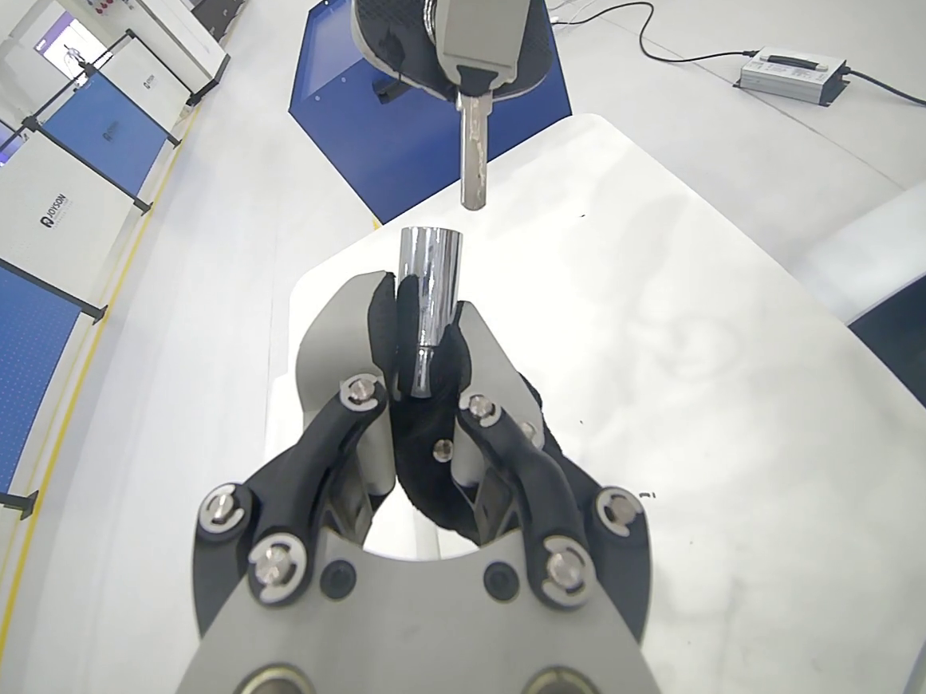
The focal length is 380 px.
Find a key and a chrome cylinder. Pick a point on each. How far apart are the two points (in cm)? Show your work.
Key: pixel (472, 146), depth ≈ 10.8 cm
Chrome cylinder: pixel (430, 279), depth ≈ 10.9 cm
Gap across the image ≈ 4.0 cm
Depth gap = 10.9 - 10.8 = 0.1 cm
Total distance = √(gap across the image² + depth gap²) = √(4.0² + 0.1²) = 4.0 cm
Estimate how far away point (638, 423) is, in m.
0.33
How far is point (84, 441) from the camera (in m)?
2.06
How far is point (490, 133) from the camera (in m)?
0.65
